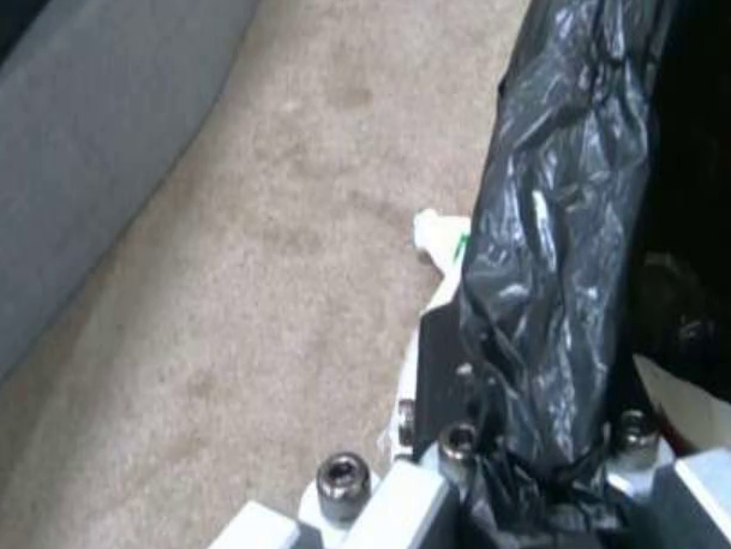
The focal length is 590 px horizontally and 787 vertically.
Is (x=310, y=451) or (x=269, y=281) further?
(x=269, y=281)

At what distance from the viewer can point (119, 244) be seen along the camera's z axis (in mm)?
685

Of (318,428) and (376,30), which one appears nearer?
(318,428)

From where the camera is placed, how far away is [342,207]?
64.3 centimetres

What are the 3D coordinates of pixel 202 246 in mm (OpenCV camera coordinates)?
(-174, -21, 659)

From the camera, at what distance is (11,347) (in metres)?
0.615

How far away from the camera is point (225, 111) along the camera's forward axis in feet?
2.517

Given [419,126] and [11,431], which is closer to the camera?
[11,431]

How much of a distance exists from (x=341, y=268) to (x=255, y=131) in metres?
0.213

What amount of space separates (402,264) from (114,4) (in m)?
0.333

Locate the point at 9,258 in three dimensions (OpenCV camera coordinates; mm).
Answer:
(-326, -10, 578)

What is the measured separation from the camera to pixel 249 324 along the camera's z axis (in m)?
0.592

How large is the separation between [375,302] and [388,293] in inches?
0.56

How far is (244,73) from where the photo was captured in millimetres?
797

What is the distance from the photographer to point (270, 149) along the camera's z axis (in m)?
0.714

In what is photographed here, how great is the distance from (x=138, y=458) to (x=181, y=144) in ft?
0.998

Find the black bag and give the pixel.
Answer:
(556,258)

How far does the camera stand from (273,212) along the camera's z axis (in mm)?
663
